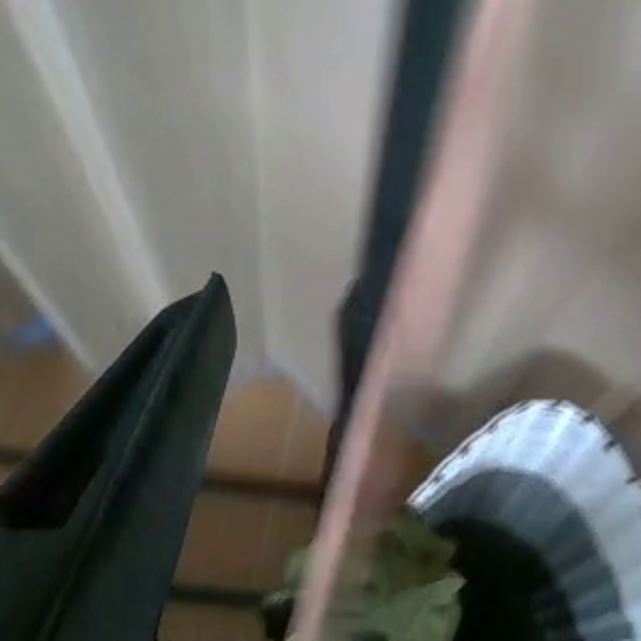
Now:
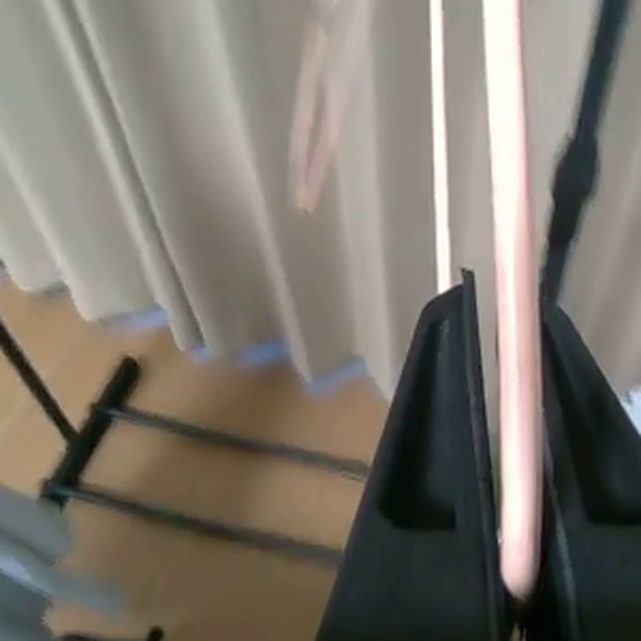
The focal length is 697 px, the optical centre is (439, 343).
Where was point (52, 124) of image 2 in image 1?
out of view
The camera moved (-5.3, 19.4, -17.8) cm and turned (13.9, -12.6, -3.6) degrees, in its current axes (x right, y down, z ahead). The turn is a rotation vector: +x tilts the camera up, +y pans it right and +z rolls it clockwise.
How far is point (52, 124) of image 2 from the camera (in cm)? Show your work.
Match in image 1: out of view, so can't triangulate
Estimated depth ≈ 91.0 cm
